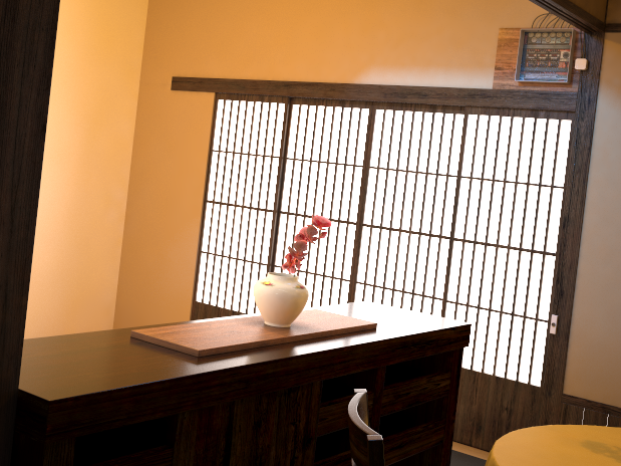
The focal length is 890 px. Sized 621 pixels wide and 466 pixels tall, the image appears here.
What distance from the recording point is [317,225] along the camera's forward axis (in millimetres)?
3141

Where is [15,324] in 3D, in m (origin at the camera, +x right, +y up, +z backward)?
(-0.64, -0.20, -1.91)

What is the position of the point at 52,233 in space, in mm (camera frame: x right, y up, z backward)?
(-1901, -7, -6444)

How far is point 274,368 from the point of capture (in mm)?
2573

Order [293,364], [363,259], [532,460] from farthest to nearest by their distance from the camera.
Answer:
[363,259]
[532,460]
[293,364]

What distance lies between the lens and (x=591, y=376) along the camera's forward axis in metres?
5.05

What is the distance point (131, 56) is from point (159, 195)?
112 cm

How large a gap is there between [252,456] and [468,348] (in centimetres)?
499

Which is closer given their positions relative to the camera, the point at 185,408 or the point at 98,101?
the point at 185,408

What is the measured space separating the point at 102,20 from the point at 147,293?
213cm

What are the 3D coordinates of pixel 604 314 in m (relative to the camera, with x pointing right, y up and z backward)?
(1.58, -0.44, -5.01)

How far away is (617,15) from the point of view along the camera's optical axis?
4.95 metres

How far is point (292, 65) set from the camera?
20.1 feet

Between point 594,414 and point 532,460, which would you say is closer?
point 532,460

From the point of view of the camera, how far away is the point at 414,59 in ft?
18.5

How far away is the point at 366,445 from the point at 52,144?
4847 millimetres

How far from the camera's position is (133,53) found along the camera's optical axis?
6.86 meters

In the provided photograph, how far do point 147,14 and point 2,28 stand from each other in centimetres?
535

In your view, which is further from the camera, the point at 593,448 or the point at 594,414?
the point at 594,414

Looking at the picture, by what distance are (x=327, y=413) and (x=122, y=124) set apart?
4494 millimetres

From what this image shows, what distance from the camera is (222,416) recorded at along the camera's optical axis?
7.97 ft

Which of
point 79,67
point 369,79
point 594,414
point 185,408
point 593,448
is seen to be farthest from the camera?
point 79,67

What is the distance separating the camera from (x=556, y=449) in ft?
10.1
